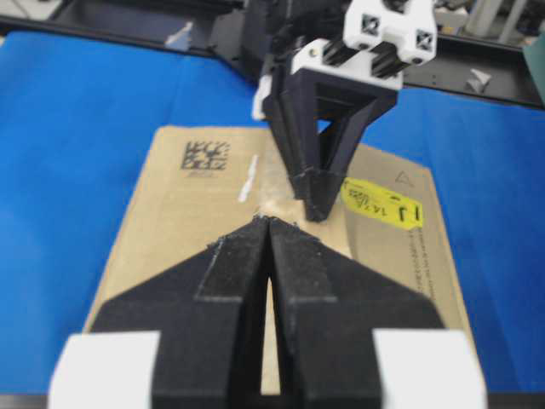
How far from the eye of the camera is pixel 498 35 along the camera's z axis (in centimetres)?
284.5

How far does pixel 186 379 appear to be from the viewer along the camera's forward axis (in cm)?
7.8

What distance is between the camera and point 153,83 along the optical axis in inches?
25.40

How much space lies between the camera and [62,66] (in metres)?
0.643

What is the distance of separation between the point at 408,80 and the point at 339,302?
0.717 metres

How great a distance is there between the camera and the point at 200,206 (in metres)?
0.348

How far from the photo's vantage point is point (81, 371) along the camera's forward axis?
0.079m

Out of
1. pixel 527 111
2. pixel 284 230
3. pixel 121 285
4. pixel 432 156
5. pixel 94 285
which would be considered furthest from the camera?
pixel 527 111

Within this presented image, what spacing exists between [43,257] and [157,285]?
0.367 meters

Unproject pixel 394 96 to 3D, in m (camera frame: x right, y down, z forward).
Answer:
(0.072, -0.066, 0.318)

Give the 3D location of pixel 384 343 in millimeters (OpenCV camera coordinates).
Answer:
(17, 20, 83)

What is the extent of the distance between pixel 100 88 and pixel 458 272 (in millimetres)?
426

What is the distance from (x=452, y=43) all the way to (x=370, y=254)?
25.00 inches

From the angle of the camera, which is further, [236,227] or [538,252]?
[538,252]

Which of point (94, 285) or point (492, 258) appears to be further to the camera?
point (492, 258)

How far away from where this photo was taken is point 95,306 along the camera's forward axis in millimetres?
284

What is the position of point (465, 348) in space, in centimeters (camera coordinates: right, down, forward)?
(2.9, 2.0, 8.1)

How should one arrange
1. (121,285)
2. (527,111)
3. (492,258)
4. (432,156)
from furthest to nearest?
(527,111), (432,156), (492,258), (121,285)

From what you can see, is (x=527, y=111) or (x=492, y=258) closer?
(x=492, y=258)

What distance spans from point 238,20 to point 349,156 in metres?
0.515

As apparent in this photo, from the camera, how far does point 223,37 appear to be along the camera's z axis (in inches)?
28.80

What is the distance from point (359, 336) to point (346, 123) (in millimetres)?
256

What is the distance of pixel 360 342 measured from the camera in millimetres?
83
